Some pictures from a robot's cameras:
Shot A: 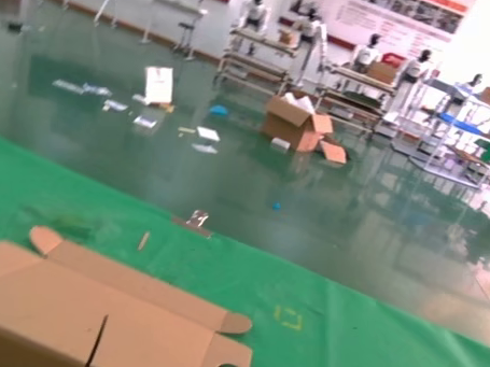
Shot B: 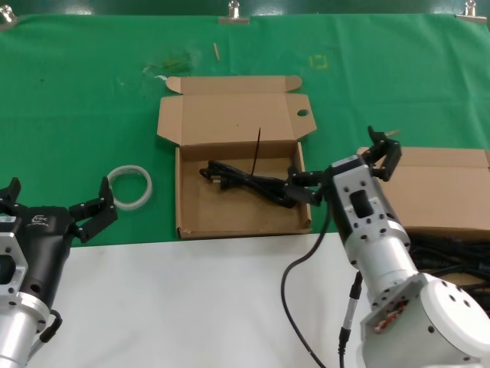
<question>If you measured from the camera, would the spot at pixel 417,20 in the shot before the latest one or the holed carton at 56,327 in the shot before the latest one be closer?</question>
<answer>the holed carton at 56,327 in the shot before the latest one</answer>
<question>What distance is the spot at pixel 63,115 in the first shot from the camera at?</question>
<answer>3.18 m</answer>
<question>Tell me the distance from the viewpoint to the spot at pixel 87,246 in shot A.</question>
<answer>0.57 m</answer>
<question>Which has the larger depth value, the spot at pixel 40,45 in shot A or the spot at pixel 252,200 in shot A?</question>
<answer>the spot at pixel 40,45 in shot A</answer>
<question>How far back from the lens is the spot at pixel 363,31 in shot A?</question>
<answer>6.81 m</answer>
